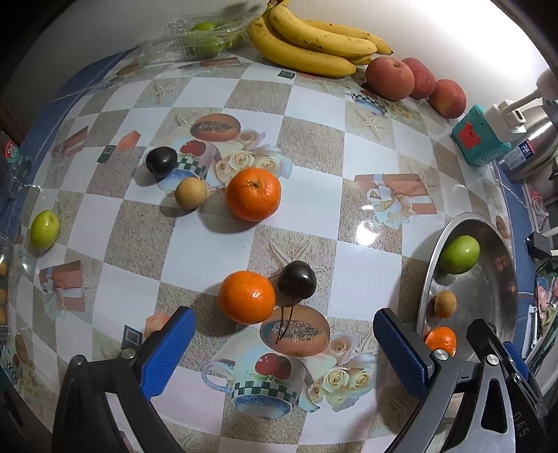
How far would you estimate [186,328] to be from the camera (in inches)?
3.77

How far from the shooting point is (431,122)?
0.240m

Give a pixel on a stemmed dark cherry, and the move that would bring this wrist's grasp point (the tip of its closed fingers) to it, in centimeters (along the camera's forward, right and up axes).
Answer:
(297, 285), offset (1.2, 1.0, 0.8)

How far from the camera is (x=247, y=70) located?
21.3 centimetres

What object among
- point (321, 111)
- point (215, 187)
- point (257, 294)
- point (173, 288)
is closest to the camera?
point (257, 294)

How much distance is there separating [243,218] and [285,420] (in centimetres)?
16.5

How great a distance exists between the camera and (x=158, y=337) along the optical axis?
7.5 centimetres

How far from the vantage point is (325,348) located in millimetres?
150

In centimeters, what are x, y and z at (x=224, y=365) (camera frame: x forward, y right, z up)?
(13.7, -4.3, -8.8)

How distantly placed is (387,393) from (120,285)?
9.97 inches

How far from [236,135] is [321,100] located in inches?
4.46

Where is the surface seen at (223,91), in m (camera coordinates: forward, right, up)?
(0.198, -0.070, 0.181)

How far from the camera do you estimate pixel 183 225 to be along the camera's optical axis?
0.160 metres

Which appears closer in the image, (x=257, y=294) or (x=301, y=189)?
(x=257, y=294)

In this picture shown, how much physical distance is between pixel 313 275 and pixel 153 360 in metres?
0.114

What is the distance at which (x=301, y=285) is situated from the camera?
0.143 m

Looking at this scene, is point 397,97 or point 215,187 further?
point 397,97

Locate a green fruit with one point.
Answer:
(44, 229)

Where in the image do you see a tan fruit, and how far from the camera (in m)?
[190,192], 0.146 m

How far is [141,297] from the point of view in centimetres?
14.2
